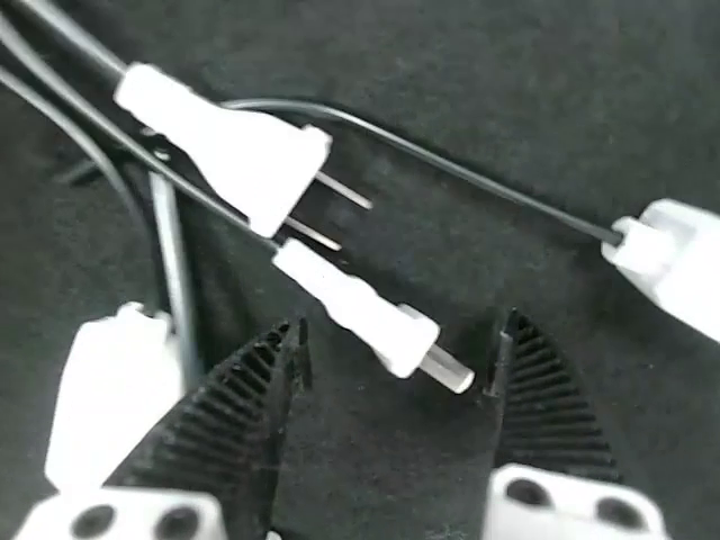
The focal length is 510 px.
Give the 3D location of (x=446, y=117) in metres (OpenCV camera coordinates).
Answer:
(0.020, -0.031, 0.111)

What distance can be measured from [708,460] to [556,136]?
4.61 inches

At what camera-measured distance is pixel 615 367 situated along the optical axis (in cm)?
14.0

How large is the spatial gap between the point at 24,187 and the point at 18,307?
35mm

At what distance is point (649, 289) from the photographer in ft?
0.36

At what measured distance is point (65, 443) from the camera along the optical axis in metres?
0.13

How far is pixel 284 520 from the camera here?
17.0 cm

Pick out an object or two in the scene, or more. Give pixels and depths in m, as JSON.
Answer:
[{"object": "slim plug", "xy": [358, 307], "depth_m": 0.115}, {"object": "white block", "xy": [107, 384], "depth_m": 0.123}]

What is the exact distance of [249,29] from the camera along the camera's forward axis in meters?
0.10

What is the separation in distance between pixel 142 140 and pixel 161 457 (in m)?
0.07

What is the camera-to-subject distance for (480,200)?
0.12 m

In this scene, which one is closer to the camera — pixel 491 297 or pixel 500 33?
pixel 500 33

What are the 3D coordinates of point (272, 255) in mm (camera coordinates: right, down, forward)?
(-20, -2, 126)

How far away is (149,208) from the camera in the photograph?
12.1 centimetres

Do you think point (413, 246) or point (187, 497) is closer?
point (187, 497)

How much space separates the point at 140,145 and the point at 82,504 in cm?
7.2

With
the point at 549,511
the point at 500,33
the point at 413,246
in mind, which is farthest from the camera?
the point at 413,246

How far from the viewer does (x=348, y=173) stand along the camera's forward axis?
0.12 m
